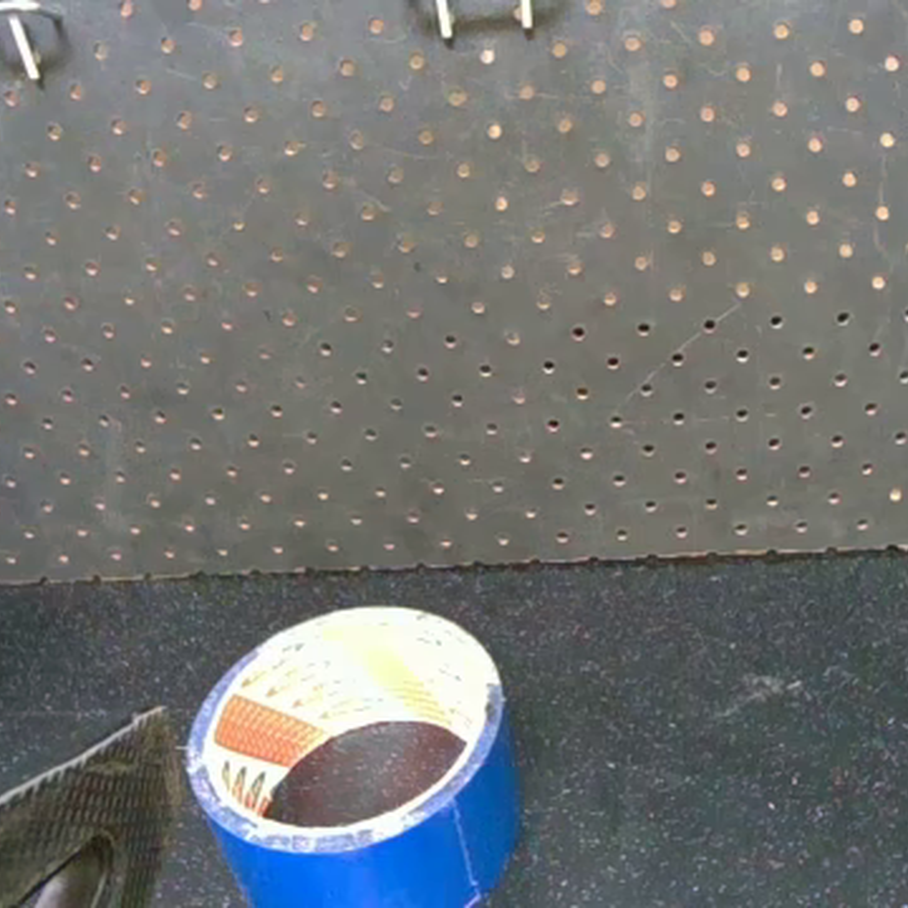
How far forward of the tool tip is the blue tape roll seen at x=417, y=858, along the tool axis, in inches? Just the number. 2.8
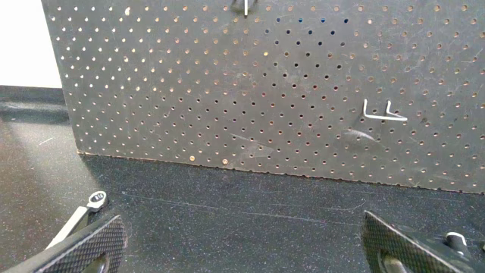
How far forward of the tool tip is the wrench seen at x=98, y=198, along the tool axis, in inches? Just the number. 6.8
